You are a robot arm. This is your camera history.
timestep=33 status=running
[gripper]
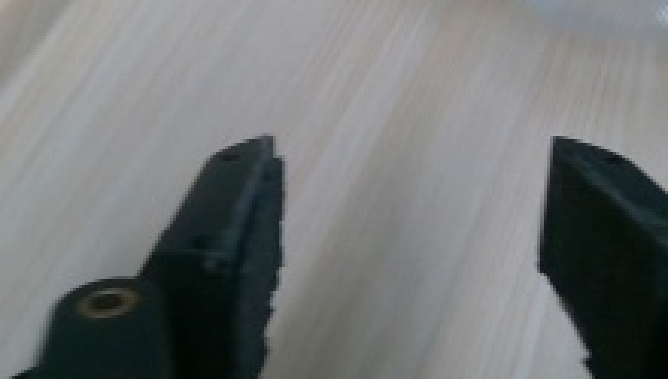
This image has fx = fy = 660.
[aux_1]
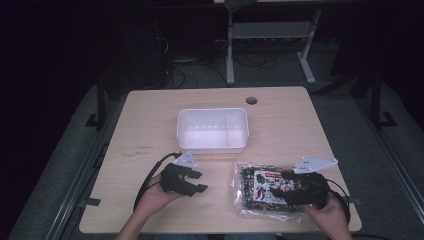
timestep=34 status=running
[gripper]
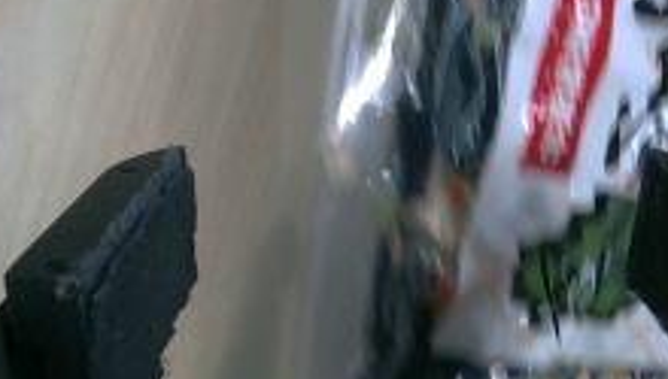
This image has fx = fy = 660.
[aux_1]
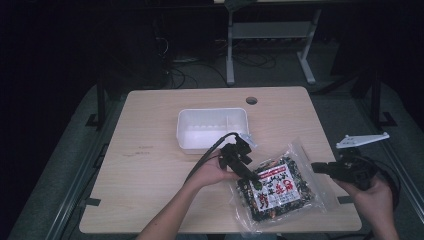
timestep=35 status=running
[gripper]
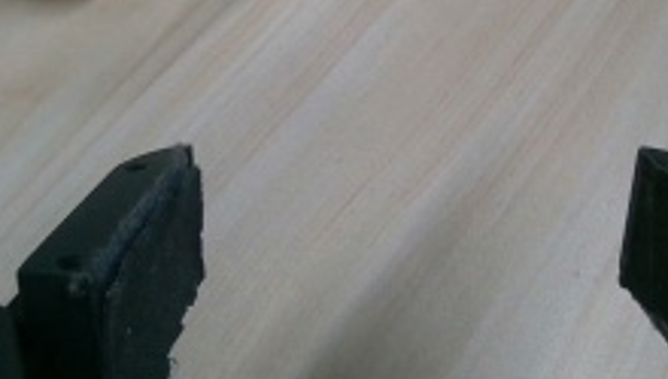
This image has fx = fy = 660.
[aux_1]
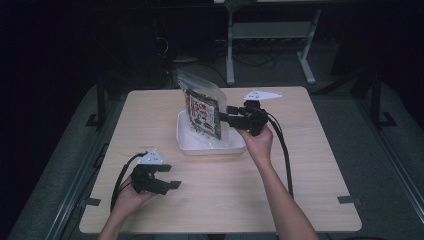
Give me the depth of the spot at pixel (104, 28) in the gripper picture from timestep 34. 0.167 m.
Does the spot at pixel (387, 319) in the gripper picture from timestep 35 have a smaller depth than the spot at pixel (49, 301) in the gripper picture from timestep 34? No.
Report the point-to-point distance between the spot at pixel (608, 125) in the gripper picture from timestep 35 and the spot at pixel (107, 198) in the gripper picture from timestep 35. 0.138 m.
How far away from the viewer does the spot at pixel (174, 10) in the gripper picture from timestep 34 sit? 0.172 m.
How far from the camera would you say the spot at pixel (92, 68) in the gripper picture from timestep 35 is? 0.166 m.
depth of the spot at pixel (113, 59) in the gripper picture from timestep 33 0.170 m.
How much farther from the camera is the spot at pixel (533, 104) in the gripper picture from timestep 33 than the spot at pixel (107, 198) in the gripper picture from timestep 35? 0.094 m.
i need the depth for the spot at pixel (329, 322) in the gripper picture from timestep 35 0.146 m.
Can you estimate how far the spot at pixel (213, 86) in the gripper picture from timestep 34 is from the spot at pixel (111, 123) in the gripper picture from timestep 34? 0.027 m.
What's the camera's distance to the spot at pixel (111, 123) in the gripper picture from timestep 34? 0.161 m.
